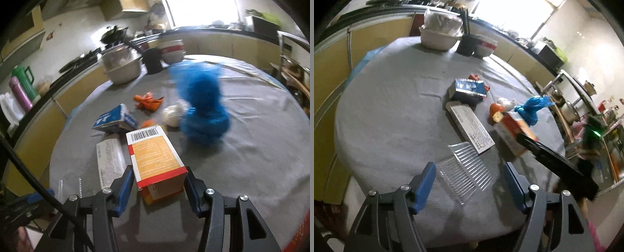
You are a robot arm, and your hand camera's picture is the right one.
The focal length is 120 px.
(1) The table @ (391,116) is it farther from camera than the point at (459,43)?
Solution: No
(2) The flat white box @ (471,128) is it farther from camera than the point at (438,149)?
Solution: Yes
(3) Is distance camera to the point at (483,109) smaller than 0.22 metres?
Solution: No
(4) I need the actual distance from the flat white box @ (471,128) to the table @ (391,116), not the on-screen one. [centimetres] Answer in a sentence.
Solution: Measured in 3D, the distance from the flat white box @ (471,128) to the table @ (391,116) is 14.8 centimetres.
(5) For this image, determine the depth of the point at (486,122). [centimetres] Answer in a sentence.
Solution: From where the picture was taken, the point at (486,122) is about 27.0 centimetres away.
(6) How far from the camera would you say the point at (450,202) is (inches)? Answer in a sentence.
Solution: The estimated depth of the point at (450,202) from the camera is 6.0 inches.
